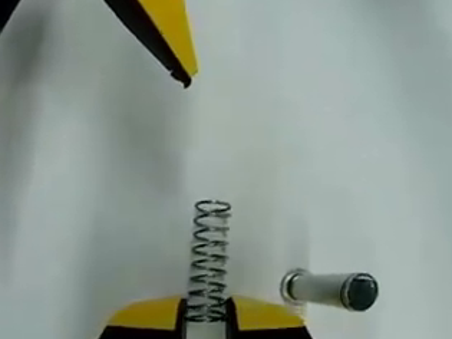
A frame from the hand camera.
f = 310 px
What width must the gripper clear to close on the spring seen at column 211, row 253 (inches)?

0.6in

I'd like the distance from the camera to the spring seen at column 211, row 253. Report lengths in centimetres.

12.9cm

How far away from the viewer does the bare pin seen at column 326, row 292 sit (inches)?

3.3in

